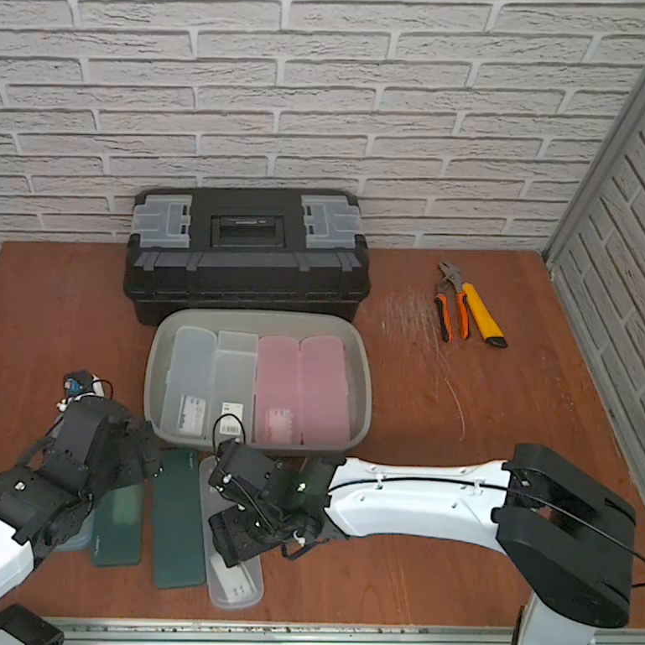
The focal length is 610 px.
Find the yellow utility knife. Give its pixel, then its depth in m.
(492, 335), 1.091 m
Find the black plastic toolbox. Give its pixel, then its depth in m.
(200, 249), 0.987 m
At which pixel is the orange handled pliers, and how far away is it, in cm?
(453, 279), 118.4 cm
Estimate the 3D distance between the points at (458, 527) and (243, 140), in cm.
76.7
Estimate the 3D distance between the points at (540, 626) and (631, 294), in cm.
68.1
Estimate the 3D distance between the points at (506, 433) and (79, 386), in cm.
68.7
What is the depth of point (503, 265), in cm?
122.4
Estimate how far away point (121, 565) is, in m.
0.85
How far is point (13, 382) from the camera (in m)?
1.05
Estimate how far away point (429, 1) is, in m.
0.89
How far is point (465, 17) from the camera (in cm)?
90.8
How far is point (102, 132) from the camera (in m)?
1.07
